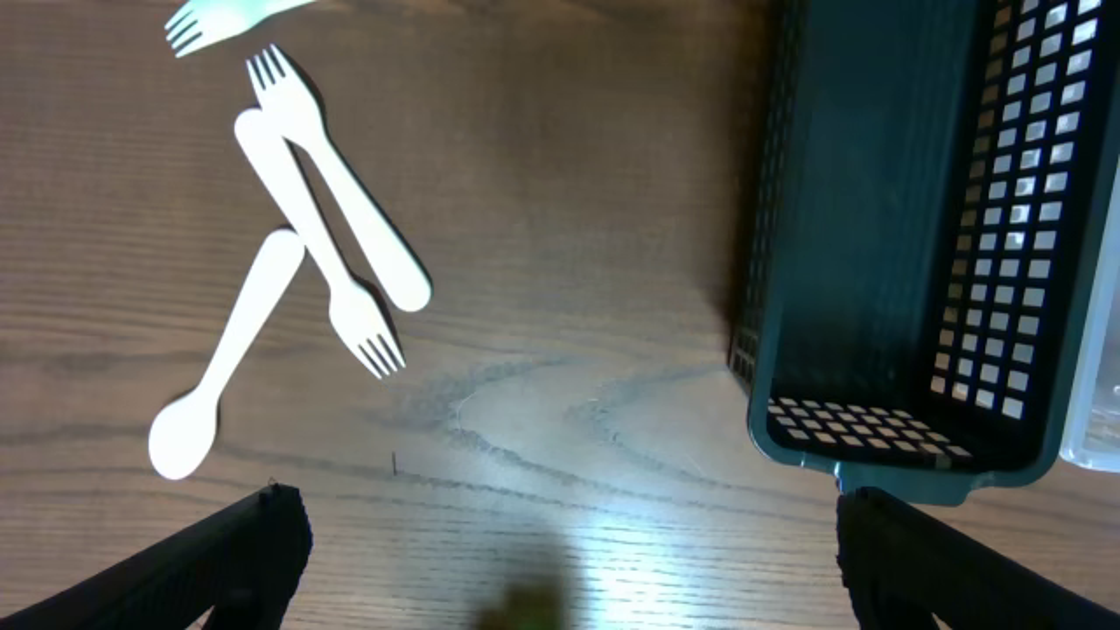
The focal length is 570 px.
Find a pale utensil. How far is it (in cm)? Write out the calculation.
Location: (289, 104)
Opposite edges: (257, 57), (423, 306)
Apparent span = √((423 − 257)² + (306 − 57)²) = 299 px
Physical span ≈ 15.9 cm
Distance from the camera = focal length × physical span / apparent span = 570 × 15.9 / 299 = 30.3 cm
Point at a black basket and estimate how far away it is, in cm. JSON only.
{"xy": [942, 123], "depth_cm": 30.0}
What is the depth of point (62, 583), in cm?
33.3
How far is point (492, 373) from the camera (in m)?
0.318
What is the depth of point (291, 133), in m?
0.305
